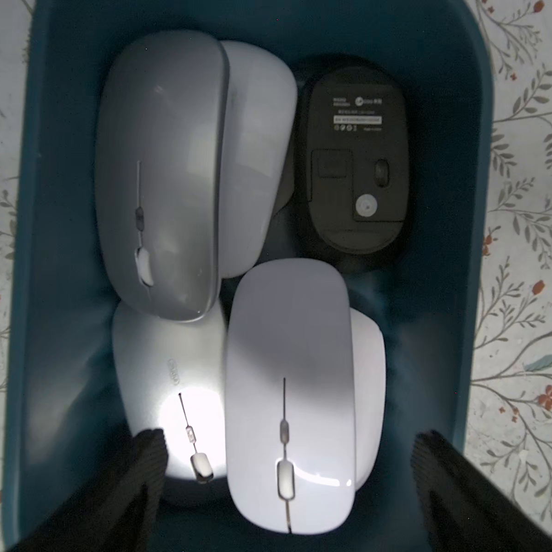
Operator: if the hand moves 0.08 m straight ahead, does it still fall short of the white mouse near (289,382)
Yes or no?
Robot: No
Operator: sideways move needed to align with the white mouse near (289,382) (metres)?
Robot: 0.003 m left, approximately.
